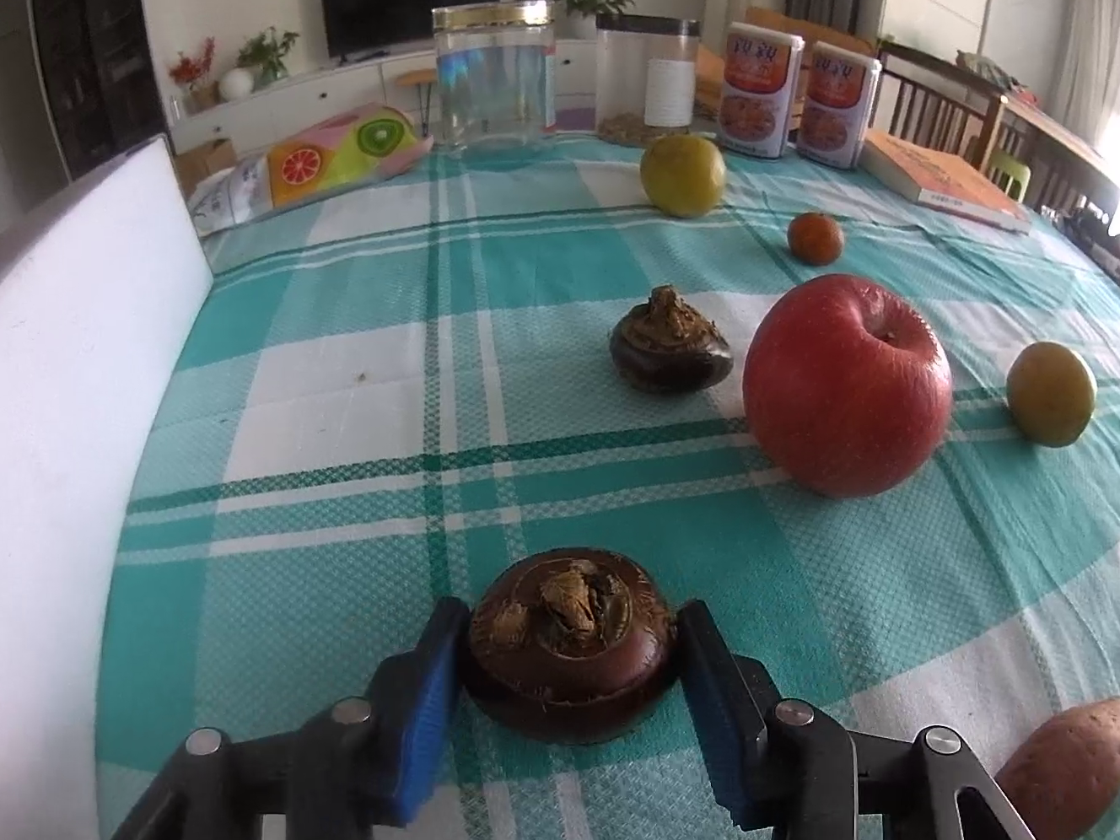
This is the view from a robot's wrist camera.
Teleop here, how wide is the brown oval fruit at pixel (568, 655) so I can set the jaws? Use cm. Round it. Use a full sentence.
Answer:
The real width of the brown oval fruit at pixel (568, 655) is roughly 4 centimeters.
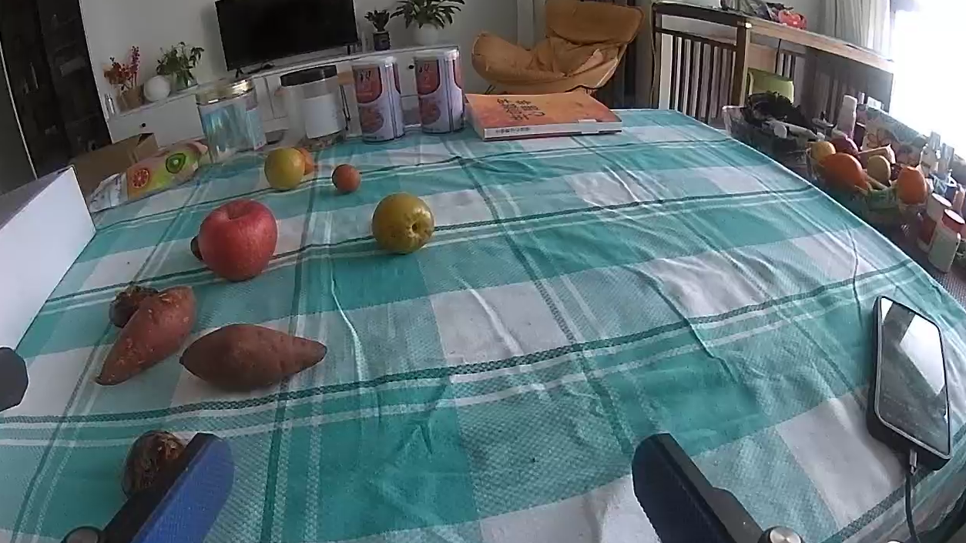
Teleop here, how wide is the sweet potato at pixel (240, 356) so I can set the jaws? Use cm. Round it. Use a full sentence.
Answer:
The real width of the sweet potato at pixel (240, 356) is roughly 4 centimeters.
